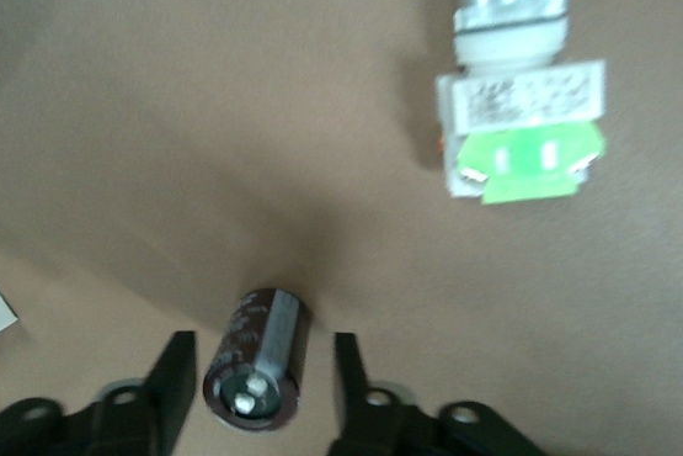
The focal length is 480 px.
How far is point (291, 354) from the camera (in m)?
0.15
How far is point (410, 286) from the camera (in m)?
0.17
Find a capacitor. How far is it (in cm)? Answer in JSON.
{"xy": [254, 355], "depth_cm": 14.0}
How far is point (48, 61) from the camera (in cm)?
16.1
